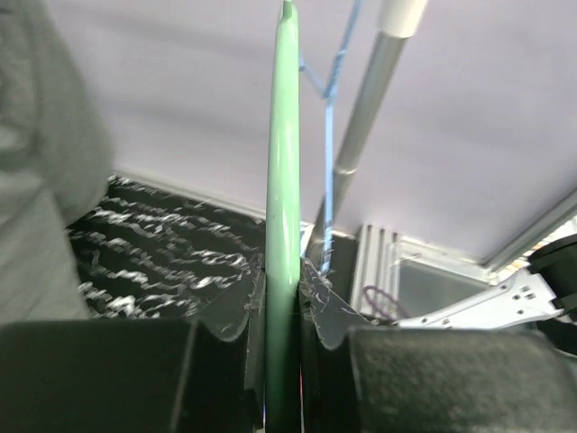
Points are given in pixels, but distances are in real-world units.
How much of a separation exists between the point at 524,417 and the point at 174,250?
0.696 meters

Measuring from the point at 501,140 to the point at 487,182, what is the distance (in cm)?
9.3

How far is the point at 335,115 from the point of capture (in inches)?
23.34

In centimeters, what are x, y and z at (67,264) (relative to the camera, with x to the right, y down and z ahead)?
(-34.0, 6.9, 53.2)

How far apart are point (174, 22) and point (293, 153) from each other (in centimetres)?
51.8

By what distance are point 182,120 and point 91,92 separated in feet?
0.606

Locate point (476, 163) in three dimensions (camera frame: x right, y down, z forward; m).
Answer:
(0.320, -0.096, 0.598)

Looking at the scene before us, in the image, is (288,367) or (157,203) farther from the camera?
(157,203)

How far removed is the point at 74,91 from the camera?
0.535m

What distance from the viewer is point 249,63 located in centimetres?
55.5

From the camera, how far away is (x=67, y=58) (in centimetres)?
51.1

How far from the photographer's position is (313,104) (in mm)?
585

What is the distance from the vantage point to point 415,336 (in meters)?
0.034

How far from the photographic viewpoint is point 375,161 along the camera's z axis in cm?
65.0

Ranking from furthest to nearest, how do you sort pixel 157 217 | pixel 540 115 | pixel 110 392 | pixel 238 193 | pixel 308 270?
pixel 238 193, pixel 157 217, pixel 540 115, pixel 308 270, pixel 110 392

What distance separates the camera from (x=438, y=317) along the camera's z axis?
18.39 inches

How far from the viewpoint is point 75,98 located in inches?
21.28

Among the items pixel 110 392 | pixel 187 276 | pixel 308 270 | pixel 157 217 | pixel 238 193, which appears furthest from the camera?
pixel 238 193

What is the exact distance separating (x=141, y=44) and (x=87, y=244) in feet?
1.219

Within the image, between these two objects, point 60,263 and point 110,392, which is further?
point 60,263

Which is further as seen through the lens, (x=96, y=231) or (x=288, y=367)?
(x=96, y=231)

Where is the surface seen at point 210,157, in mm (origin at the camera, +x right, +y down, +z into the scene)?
(-165, -130, 730)
